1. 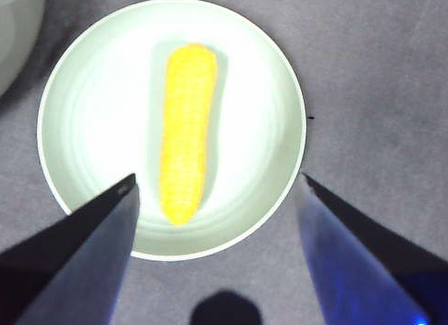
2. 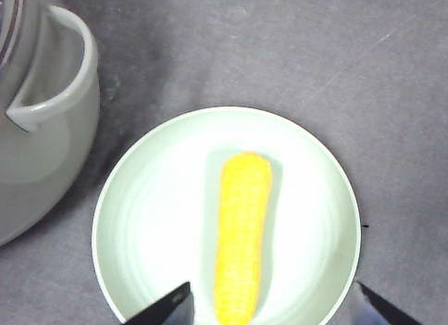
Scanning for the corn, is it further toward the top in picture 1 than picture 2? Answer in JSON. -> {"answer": "yes"}
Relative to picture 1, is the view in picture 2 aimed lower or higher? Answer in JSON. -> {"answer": "higher"}
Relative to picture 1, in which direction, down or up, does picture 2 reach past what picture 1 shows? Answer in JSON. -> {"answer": "up"}
